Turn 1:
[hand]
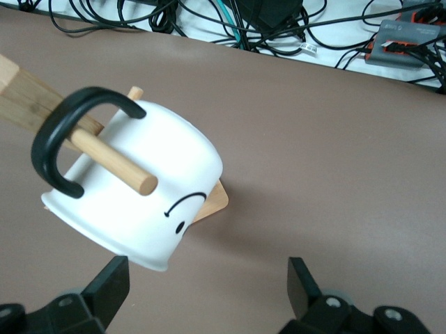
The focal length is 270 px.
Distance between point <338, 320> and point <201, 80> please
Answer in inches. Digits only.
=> 17.6
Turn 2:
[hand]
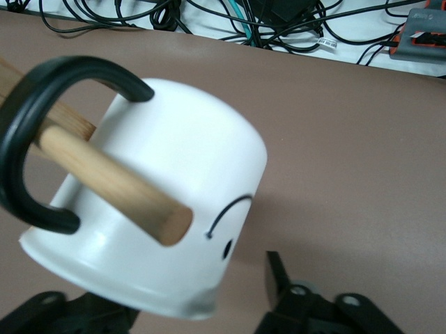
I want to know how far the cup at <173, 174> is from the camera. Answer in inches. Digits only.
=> 3.9
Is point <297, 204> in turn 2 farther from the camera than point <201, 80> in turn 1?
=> no
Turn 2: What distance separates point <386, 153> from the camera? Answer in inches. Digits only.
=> 15.6
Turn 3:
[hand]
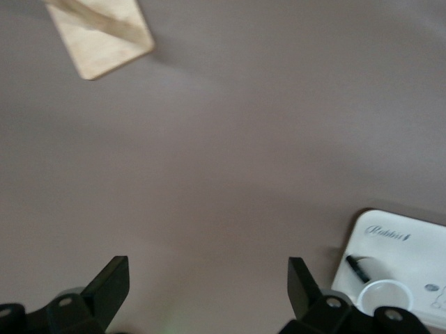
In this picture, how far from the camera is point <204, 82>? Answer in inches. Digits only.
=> 20.7
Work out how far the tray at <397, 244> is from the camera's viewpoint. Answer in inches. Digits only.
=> 21.9
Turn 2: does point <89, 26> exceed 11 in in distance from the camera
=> yes
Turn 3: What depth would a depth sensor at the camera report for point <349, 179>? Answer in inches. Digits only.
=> 21.2
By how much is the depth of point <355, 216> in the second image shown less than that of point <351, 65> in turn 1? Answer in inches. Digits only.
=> 4.2
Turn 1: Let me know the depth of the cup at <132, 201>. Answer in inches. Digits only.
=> 5.9
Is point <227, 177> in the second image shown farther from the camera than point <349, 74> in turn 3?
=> no
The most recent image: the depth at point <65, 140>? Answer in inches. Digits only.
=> 22.7
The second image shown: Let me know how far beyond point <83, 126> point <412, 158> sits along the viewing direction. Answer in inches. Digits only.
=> 10.7
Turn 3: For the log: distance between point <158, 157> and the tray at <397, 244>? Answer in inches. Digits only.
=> 20.8
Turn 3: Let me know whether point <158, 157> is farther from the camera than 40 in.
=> no
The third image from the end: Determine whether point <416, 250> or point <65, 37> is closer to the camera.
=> point <416, 250>
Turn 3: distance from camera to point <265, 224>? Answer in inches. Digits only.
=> 22.7
